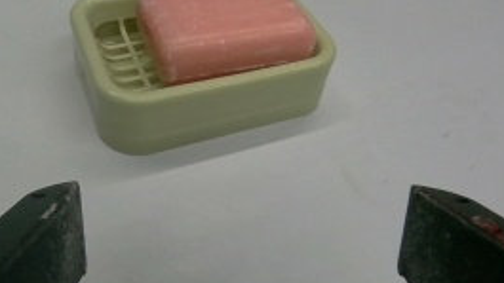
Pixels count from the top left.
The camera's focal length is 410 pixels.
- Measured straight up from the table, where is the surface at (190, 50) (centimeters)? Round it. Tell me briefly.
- It's 4 cm up.
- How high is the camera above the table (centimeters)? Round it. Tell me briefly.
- It's 16 cm up.
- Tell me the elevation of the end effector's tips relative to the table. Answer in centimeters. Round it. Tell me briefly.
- I'd estimate 6 cm.
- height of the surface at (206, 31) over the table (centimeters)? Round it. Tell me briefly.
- Its height is 4 cm.
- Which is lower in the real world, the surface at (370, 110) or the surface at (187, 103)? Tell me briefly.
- It's the surface at (370, 110).
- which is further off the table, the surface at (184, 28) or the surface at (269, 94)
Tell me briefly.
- It's the surface at (184, 28).
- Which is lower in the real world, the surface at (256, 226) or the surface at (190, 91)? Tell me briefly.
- The surface at (256, 226) is lower.
